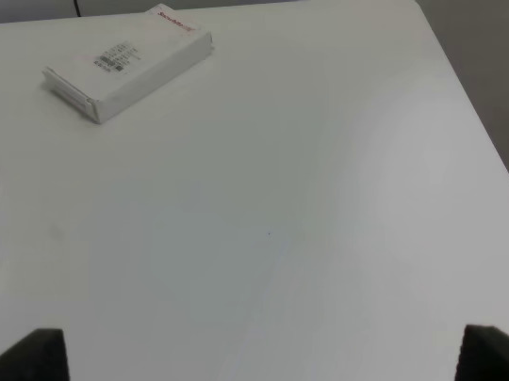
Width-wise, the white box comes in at 7 cm.
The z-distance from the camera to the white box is 55 cm.
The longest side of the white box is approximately 15 cm.
